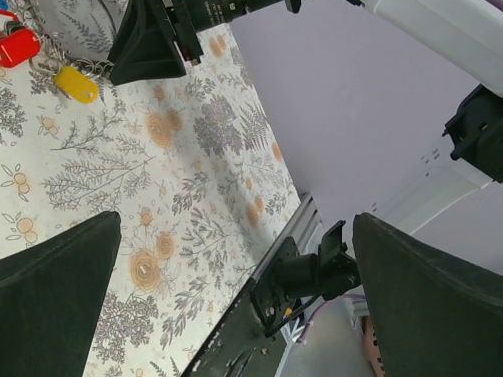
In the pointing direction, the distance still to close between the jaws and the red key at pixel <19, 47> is 0.202 metres.
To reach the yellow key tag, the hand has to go left.
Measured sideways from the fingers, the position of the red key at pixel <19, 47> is 0.182 metres left.
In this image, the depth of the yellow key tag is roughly 0.355 metres.
